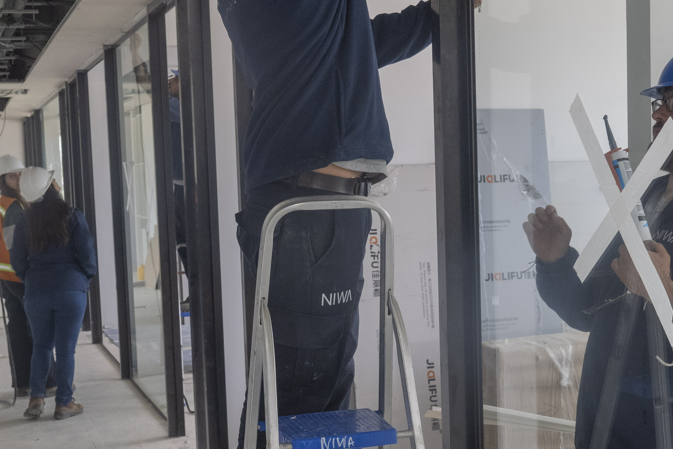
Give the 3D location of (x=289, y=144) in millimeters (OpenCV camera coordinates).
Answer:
(-100, -170, 2129)

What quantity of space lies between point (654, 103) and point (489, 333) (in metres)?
0.85

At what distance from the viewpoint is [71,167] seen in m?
10.3

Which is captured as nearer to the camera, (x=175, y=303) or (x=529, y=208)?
(x=529, y=208)

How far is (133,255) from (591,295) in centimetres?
621

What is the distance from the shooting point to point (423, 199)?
16.7 ft

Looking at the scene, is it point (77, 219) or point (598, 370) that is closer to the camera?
point (598, 370)

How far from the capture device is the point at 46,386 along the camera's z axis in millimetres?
6824

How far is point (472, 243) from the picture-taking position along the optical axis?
7.88 ft

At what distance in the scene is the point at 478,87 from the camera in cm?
238

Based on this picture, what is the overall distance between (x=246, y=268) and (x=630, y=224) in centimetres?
286

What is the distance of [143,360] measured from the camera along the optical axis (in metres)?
7.45

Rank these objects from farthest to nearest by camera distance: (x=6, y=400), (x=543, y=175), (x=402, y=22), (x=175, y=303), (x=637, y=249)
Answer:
(x=6, y=400)
(x=175, y=303)
(x=402, y=22)
(x=543, y=175)
(x=637, y=249)

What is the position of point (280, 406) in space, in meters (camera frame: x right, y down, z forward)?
(-0.13, 0.42, 2.21)

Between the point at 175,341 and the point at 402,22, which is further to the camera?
the point at 175,341

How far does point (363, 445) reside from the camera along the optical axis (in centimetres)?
192

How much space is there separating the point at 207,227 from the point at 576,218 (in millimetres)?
3272

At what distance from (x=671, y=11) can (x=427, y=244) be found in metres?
3.49

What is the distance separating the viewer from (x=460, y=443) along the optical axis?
246 cm

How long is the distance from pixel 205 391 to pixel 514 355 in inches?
118

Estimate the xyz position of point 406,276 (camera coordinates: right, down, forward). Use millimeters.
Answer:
(375, 280, 5143)

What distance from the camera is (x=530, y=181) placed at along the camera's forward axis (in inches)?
85.1

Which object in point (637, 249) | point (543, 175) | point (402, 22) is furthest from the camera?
point (402, 22)
